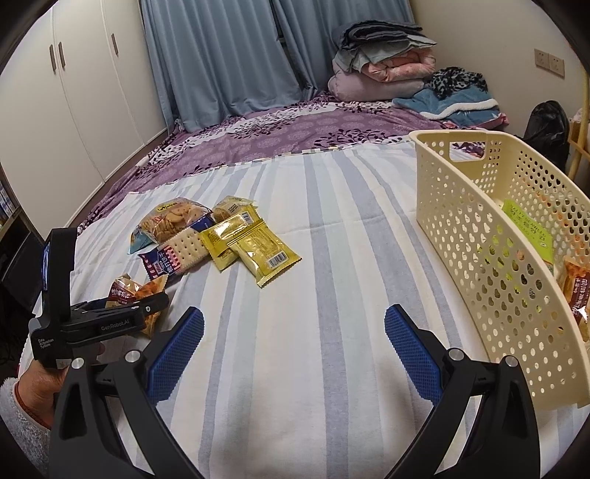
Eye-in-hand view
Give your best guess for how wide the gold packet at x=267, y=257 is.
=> Approx. 0.048 meters.
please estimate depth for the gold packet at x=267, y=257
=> Approx. 0.241 meters.
